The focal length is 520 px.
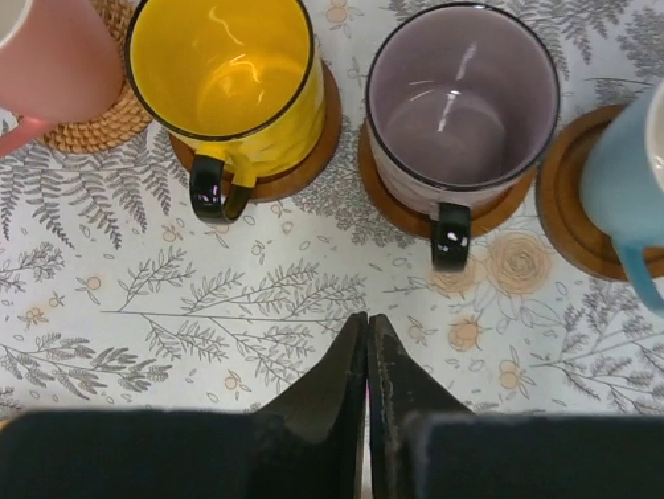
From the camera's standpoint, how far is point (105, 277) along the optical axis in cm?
33.5

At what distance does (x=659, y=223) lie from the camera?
8.73 inches

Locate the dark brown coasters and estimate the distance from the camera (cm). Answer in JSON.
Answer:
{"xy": [576, 223], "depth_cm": 30.3}

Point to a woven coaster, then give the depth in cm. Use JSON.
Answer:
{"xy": [91, 135], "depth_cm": 34.0}

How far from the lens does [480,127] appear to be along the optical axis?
0.307 meters

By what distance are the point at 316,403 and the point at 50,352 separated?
1.001ft

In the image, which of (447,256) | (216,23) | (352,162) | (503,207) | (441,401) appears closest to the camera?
(441,401)

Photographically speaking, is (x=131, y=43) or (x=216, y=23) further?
(x=216, y=23)

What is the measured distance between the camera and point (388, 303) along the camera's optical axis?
317 millimetres

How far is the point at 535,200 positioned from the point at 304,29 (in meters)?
0.171

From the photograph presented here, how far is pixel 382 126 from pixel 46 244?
0.735ft

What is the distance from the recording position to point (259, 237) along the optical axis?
12.94 inches

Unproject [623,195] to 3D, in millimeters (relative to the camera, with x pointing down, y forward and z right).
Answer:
(-26, 236, 139)

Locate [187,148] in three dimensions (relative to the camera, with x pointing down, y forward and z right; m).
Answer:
(-0.061, 0.324, -0.088)

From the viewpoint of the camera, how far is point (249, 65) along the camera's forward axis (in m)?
0.323

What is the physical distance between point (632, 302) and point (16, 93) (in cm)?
36.0

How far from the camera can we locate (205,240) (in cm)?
33.1

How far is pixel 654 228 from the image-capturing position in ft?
0.758

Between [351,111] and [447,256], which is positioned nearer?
[447,256]
